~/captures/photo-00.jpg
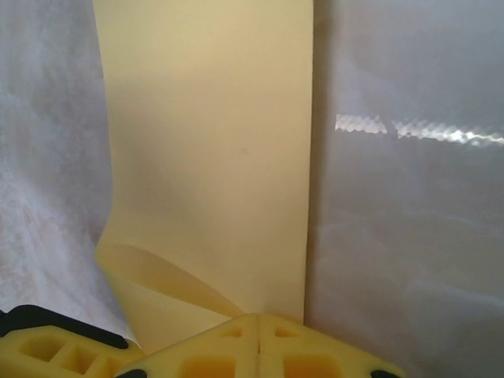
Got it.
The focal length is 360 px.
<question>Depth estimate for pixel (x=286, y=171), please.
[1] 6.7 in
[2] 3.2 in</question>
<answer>2</answer>
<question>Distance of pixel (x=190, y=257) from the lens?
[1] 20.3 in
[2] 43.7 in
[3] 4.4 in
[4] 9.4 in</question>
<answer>3</answer>
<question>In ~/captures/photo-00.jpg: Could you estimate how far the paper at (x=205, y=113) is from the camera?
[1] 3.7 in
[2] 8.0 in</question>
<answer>1</answer>
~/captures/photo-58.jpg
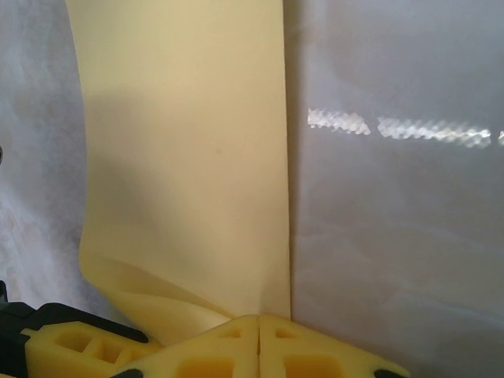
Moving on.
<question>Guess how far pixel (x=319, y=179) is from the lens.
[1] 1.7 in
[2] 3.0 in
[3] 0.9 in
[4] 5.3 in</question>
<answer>2</answer>
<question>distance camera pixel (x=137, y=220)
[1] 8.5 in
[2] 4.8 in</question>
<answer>2</answer>
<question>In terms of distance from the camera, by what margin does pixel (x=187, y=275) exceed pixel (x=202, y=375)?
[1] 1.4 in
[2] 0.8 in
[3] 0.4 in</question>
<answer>1</answer>
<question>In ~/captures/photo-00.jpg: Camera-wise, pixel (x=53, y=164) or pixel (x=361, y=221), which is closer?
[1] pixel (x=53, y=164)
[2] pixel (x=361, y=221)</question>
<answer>2</answer>
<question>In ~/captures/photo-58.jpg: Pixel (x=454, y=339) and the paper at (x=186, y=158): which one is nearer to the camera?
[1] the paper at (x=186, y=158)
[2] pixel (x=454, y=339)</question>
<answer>2</answer>
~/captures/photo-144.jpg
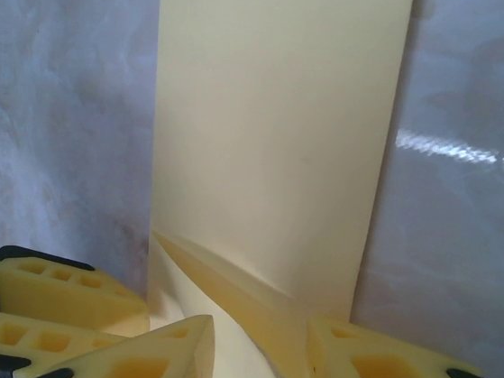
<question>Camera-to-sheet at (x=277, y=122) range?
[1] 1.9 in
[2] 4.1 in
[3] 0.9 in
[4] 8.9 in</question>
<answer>2</answer>
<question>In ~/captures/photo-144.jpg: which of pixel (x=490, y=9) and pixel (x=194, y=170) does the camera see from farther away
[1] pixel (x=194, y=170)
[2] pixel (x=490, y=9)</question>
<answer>1</answer>
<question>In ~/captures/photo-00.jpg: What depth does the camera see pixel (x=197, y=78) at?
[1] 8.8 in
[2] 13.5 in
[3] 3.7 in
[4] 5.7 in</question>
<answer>3</answer>
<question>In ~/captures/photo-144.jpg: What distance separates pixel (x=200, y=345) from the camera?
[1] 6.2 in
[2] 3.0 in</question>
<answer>2</answer>
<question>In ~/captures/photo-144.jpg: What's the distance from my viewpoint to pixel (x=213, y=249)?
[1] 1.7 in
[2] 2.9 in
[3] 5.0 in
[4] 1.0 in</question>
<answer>3</answer>
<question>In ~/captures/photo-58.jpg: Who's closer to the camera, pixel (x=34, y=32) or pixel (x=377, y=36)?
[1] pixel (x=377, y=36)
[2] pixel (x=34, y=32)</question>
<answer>1</answer>
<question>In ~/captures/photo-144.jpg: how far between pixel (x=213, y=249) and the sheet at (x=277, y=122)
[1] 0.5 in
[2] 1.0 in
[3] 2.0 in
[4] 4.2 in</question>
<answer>3</answer>
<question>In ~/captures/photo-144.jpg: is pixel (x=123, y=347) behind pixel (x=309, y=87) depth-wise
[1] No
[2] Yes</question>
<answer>1</answer>
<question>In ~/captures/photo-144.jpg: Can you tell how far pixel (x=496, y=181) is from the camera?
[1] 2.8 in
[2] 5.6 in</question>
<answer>1</answer>
